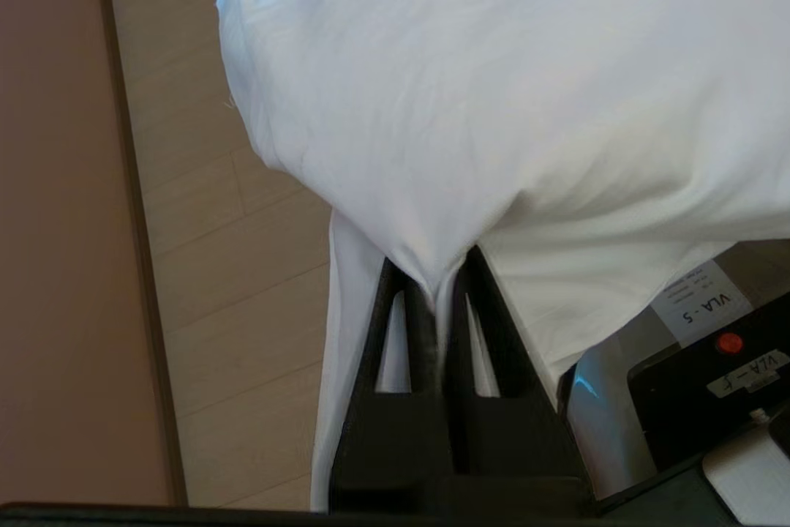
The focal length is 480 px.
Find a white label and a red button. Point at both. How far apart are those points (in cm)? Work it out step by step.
White label: pixel (698, 303), depth ~ 64.5 cm
Red button: pixel (728, 342), depth ~ 61.6 cm
Gap in the image plane ~ 5.4 cm
Depth gap = 64.5 - 61.6 = 2.9 cm
Total distance = sqrt(gap in the image plane**2 + depth gap**2) = sqrt(5.4**2 + 2.9**2) = 6.1 cm
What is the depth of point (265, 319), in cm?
104.8
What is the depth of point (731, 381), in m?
0.604
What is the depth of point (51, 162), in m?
0.996
